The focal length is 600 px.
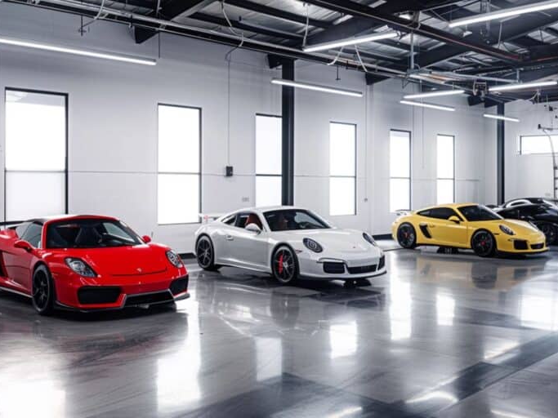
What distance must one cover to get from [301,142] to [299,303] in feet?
29.8

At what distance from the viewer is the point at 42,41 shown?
11.4 metres

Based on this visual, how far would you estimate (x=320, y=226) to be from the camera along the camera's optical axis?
9.94 m

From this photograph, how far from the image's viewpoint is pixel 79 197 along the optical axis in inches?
474

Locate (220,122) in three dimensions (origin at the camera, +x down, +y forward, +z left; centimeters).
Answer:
(-206, 1438, 140)

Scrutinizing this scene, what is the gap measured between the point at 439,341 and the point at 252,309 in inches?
98.7

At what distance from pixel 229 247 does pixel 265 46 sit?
4781 mm

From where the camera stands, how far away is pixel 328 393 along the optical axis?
4.28 metres

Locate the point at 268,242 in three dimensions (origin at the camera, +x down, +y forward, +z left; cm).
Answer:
(53, 943, 17)

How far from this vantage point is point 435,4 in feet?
34.8

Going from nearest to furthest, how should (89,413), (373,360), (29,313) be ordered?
(89,413), (373,360), (29,313)

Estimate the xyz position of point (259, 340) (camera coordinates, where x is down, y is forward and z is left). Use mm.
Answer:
(1279, 5876, 191)

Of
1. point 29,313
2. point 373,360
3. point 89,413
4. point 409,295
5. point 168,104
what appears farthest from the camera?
point 168,104

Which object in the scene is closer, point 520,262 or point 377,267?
point 377,267

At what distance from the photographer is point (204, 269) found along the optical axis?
434 inches

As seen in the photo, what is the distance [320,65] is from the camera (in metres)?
16.7

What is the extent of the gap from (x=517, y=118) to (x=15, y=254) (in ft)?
64.8

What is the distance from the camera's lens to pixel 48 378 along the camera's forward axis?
4.62m

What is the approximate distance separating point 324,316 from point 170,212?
7321 millimetres

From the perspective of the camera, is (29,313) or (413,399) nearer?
(413,399)

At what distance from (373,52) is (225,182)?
5.79 m

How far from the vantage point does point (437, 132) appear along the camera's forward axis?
21247 mm

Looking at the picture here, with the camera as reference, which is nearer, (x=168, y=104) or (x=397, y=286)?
(x=397, y=286)
